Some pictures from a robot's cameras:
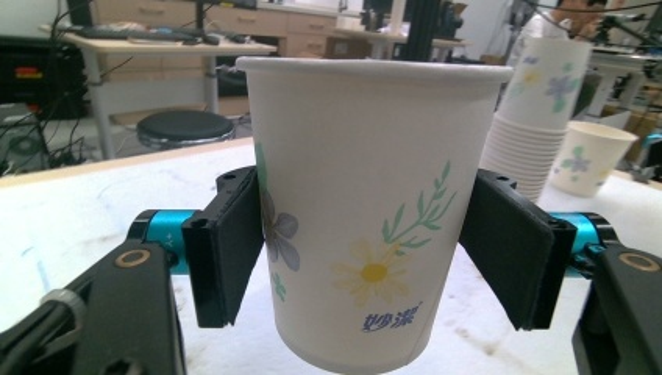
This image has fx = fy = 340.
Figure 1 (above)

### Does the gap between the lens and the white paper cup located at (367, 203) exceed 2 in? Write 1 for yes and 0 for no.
1

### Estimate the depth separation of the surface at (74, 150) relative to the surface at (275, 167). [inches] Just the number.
62.3

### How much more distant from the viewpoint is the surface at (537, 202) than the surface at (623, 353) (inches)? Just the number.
13.6

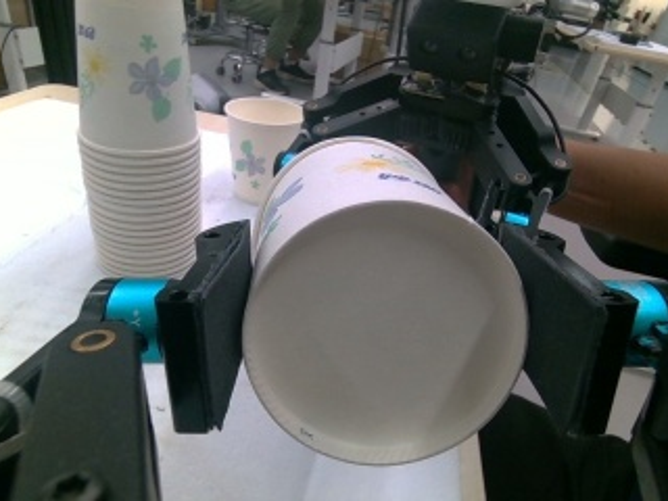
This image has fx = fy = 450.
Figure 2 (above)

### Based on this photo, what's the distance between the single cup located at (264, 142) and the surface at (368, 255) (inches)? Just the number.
12.2

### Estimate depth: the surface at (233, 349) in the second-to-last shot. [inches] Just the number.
7.3

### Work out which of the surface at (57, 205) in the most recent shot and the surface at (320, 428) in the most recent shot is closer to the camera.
surface at (320, 428) in the most recent shot

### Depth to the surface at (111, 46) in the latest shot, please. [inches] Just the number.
9.1

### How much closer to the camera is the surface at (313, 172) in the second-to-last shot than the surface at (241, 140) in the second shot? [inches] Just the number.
12.1

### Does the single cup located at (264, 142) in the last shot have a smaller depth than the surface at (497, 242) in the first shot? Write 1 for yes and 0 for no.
0

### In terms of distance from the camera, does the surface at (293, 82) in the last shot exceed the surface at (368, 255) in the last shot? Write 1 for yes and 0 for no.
1

